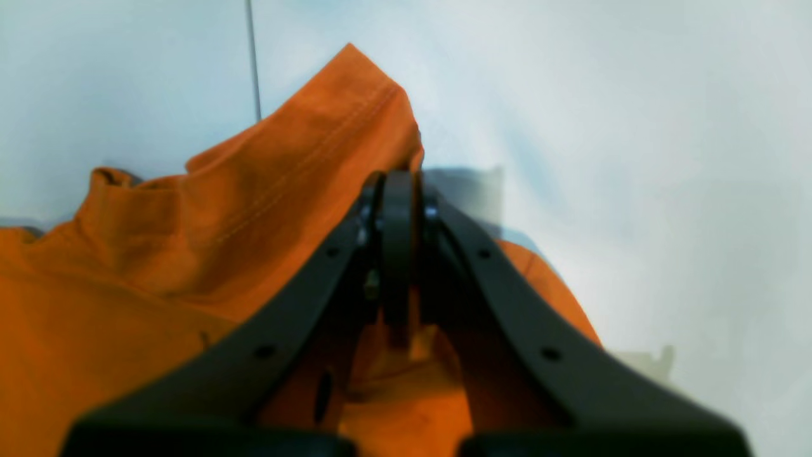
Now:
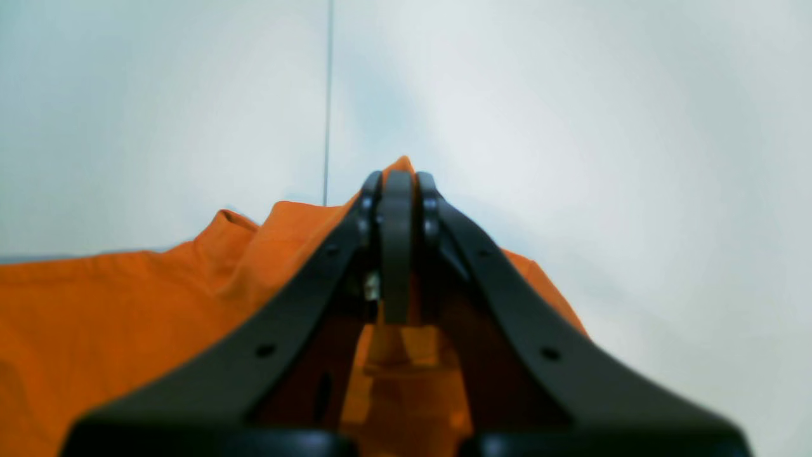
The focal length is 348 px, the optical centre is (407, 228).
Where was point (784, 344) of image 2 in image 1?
[810, 308]
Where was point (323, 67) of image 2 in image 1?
out of view
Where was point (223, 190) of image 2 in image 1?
[100, 110]
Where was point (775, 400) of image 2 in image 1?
[782, 361]
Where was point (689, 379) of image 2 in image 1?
[703, 344]
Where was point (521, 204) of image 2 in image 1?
[543, 140]
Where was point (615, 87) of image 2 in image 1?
out of view
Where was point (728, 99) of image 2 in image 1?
out of view
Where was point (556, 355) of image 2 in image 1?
on the gripper
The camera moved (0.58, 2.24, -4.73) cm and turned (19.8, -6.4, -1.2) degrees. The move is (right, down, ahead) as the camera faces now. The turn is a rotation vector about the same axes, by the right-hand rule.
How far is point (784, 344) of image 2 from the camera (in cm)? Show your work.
Match in image 1: (810, 308)
Lens distortion: too large to triangulate
Estimated depth ≈ 13.5 cm
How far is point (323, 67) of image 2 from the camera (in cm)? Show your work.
Match in image 1: out of view, so can't triangulate
Estimated depth ≈ 18.3 cm
